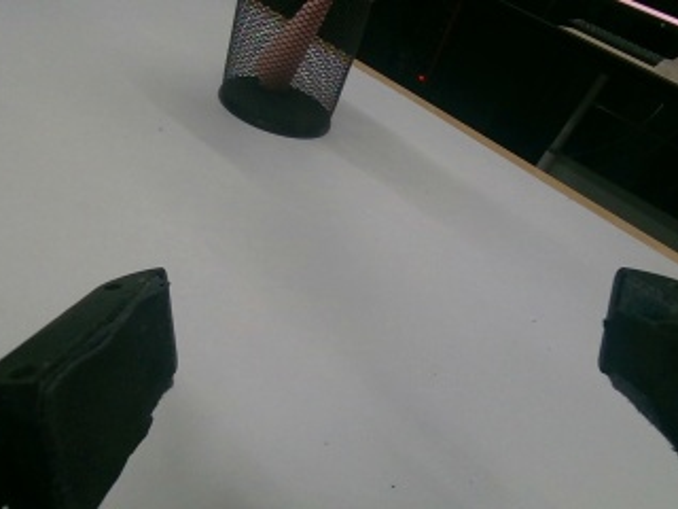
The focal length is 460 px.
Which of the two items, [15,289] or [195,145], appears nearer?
[15,289]

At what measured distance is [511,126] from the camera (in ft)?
5.527

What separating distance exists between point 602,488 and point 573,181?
1660mm

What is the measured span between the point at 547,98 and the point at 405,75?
684 mm

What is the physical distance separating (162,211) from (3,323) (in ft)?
0.267

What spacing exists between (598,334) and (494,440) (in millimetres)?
123

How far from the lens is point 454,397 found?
18.4cm

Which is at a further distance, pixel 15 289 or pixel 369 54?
pixel 369 54

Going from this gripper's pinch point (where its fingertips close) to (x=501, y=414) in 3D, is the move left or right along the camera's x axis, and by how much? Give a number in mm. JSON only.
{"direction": "right", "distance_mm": 55}

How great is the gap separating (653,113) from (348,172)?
1597 mm

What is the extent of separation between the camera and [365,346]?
0.188 m

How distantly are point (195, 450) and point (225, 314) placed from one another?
5.4 centimetres

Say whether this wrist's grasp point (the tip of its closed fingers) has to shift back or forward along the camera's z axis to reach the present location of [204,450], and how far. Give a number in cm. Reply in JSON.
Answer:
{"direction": "forward", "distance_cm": 2.4}

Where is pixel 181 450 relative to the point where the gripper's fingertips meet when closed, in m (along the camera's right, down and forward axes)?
(-0.057, 0.050, 0.022)

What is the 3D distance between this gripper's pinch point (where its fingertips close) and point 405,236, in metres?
0.157

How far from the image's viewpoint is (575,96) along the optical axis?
1510 millimetres

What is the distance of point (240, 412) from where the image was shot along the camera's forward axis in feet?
0.487

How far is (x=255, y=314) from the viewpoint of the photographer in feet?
0.598

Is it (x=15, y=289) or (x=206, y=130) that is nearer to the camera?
(x=15, y=289)

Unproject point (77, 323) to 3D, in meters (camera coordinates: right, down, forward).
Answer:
(-0.039, 0.010, 0.069)

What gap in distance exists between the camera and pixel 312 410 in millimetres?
158

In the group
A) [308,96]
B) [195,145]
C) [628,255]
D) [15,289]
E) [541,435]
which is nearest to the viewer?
[15,289]

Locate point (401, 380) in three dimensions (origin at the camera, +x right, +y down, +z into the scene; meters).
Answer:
(0.025, 0.050, 0.181)

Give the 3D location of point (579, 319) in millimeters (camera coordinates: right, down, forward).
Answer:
(139, 37, 261)

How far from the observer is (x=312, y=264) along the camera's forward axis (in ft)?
0.716

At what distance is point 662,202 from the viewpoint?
1523 mm

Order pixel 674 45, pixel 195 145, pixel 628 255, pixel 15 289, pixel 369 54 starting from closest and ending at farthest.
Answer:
pixel 15 289 < pixel 195 145 < pixel 628 255 < pixel 674 45 < pixel 369 54
